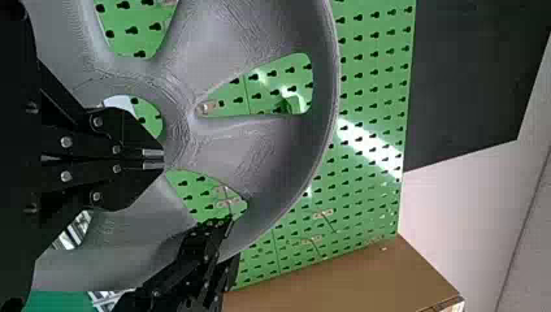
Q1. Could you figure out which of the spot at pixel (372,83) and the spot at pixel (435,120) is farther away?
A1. the spot at pixel (435,120)

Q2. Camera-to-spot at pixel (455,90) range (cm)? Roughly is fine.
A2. approx. 99 cm

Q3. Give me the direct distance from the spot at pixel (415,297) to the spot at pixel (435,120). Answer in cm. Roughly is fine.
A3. approx. 63 cm

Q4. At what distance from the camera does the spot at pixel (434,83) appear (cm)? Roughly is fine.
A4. approx. 95 cm

